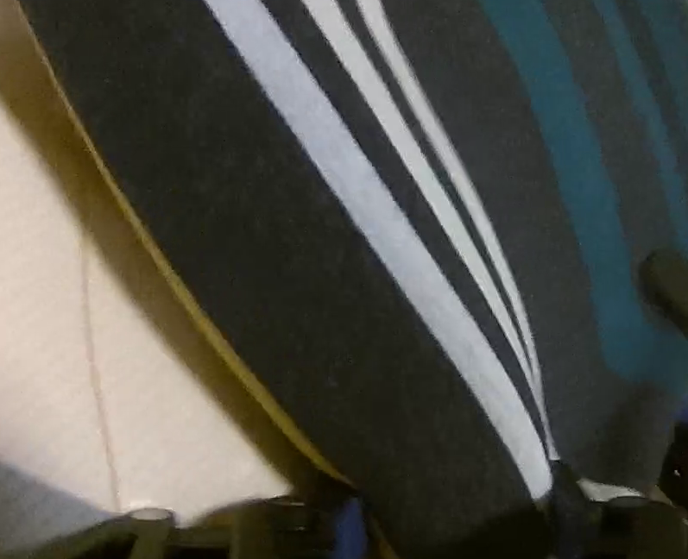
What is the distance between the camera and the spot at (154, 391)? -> 11.3 centimeters.
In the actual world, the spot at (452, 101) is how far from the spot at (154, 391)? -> 9.8 centimeters.
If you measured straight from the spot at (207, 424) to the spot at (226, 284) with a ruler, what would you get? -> 2.8 centimeters.
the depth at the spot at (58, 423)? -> 10.1 centimeters.
